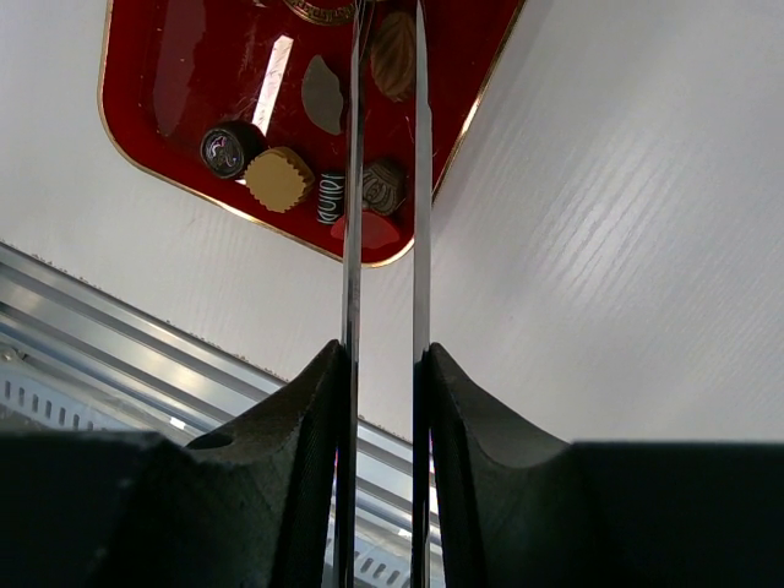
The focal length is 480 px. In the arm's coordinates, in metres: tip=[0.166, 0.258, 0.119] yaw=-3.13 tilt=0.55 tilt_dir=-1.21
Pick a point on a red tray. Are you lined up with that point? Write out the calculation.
Red tray: at (186, 61)
Where the gripper would land: (430, 258)
Offset right in the picture ~ -0.120 m
Offset up in the picture ~ 0.092 m
Picture right, in the arm's axes = (cos(yaw), sin(yaw)) = (cos(-3.13), sin(-3.13)) = (-1.000, -0.012)
Picture up, in the arm's axes = (-sin(yaw), cos(yaw)) = (0.012, -1.000)
Move = offset right * picture right + offset up * picture up = -0.120 * (-1.000, -0.012) + 0.092 * (0.012, -1.000) = (0.121, -0.091) m
New position = tip + move = (0.166, 0.258) + (0.121, -0.091) = (0.287, 0.167) m
Distance to move = sqrt(0.121**2 + (-0.091)**2) = 0.151 m
Lined up (within 0.02 m)? 0.151 >= 0.02, so no
